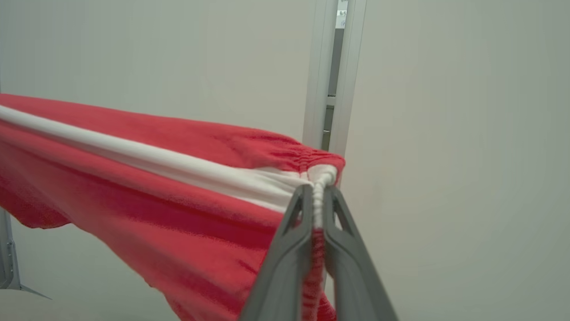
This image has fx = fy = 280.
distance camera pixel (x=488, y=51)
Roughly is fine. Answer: around 40 centimeters
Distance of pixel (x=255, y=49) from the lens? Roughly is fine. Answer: around 54 centimeters
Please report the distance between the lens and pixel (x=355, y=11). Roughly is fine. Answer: around 45 centimeters
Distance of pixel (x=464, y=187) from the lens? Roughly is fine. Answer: around 43 centimeters
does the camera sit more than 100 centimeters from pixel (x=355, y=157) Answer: no
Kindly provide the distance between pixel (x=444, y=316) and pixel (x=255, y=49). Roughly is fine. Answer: around 58 centimeters
